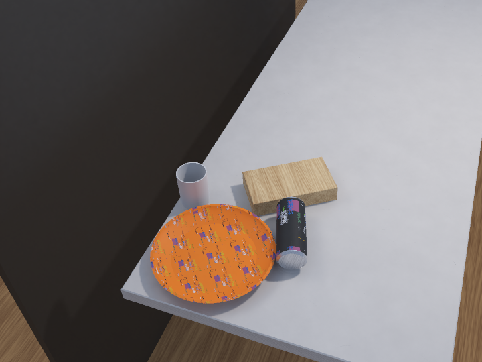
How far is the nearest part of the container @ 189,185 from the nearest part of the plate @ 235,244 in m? 0.012
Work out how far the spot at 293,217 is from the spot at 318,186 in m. 0.112
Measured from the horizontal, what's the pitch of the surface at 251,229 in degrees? 26
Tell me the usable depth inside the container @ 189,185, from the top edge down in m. 0.068
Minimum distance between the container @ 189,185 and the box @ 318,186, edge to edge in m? 0.073
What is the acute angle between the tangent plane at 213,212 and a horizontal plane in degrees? 31
